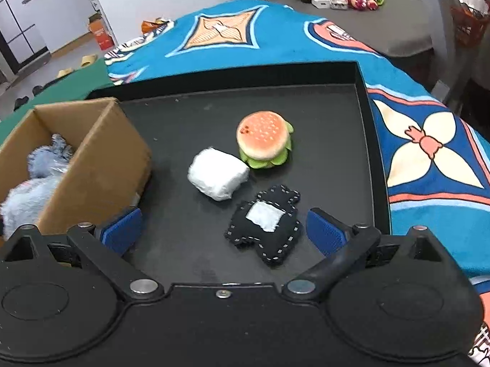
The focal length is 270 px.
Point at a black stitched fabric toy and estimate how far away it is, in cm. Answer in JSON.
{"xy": [266, 221], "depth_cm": 19.5}
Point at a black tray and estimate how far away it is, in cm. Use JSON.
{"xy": [184, 114], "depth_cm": 33.8}
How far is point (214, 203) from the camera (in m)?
0.24
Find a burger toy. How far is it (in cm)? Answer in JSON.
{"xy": [262, 134], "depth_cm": 23.9}
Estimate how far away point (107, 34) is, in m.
1.86
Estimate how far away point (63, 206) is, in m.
0.16
